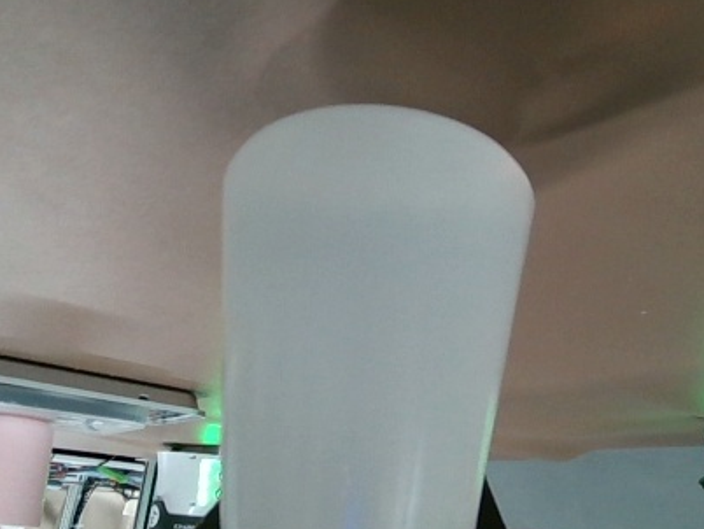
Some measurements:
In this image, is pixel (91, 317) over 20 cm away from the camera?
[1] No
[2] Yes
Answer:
[2] Yes
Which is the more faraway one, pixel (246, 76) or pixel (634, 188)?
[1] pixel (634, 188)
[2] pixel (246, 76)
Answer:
[1] pixel (634, 188)
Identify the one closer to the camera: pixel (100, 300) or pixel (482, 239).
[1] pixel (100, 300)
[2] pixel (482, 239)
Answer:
[2] pixel (482, 239)
